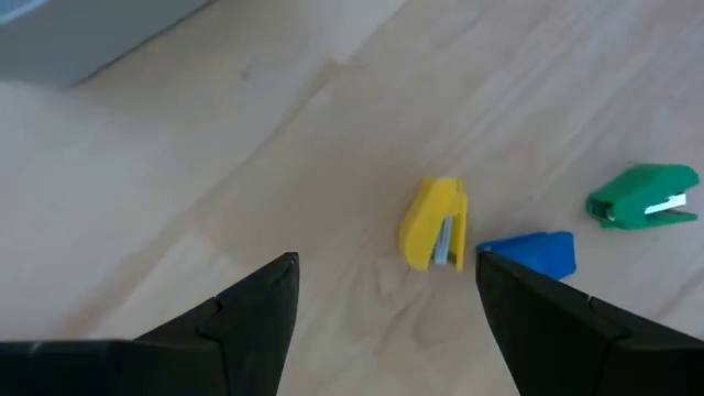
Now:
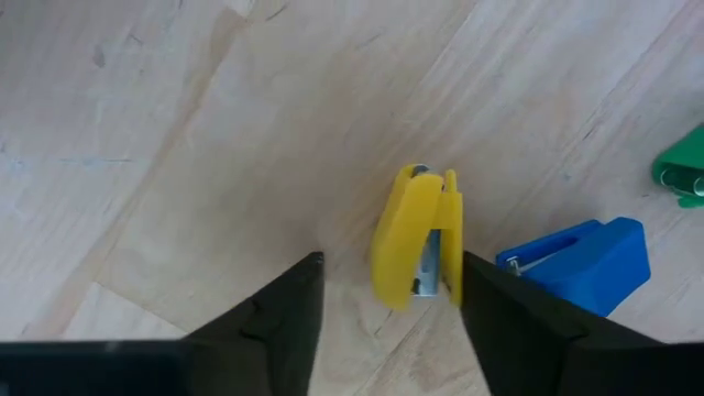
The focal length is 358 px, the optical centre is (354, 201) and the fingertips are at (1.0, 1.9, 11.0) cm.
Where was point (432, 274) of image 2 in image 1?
[445, 246]
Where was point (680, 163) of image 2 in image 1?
[602, 200]
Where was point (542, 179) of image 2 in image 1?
[515, 199]
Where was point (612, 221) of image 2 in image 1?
[555, 232]
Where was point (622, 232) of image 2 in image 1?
[559, 238]
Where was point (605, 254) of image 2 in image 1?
[547, 247]
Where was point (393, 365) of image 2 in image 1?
[399, 324]
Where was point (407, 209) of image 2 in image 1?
[429, 198]
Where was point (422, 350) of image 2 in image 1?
[424, 312]
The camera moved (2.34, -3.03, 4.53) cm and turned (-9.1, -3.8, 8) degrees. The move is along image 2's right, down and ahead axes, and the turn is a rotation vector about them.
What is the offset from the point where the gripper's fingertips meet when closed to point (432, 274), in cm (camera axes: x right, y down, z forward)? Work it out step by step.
In image 1: (445, 246)
Lens distortion: small
With the camera's turn undone = (445, 246) rotated by (9.1, 3.8, -8) degrees = (472, 174)
Parallax in y = 174 - 274 = -100 px
Pixels from centre = 174 - 201 = -27 px
Depth = (focal length × move down - pixels from centre × move ahead) / parallax = (358 × (-3.03) - (-27) × 4.53) / (-100) = (-1084.74 - (-122.31)) / (-100) = -962.43 / (-100) = 9.6 cm
Right of the camera = (x - centre x) × depth / focal length = (432 - 354) × 9.6 / 358 = 2.1 cm
Down from the camera = (y - centre y) × depth / focal length = (274 - 201) × 9.6 / 358 = 2.0 cm
Offset = (right, down, depth) - fingertips = (2.1, 2.0, 9.6) - (1.0, 1.9, 11.0) = (1.1, 0.1, -1.4) cm
Between the fingers? yes
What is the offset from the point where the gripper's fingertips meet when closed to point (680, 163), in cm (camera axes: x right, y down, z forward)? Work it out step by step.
In image 1: (602, 200)
Lens distortion: small
With the camera's turn undone = (602, 200) rotated by (9.1, 3.8, -8) degrees = (638, 102)
Parallax in y = 102 - 163 = -61 px
Pixels from centre = 102 - 201 = -99 px
Depth = (focal length × move down - pixels from centre × move ahead) / parallax = (358 × (-3.03) - (-99) × 4.53) / (-61) = (-1084.74 - (-448.47)) / (-61) = -636.27 / (-61) = 10.4 cm
Right of the camera = (x - centre x) × depth / focal length = (680 - 354) × 10.4 / 358 = 9.5 cm
Down from the camera = (y - centre y) × depth / focal length = (163 - 201) × 10.4 / 358 = -1.1 cm
Offset = (right, down, depth) - fingertips = (9.5, -1.1, 10.4) - (1.0, 1.9, 11.0) = (8.5, -3.0, -0.6) cm
Between the fingers? no
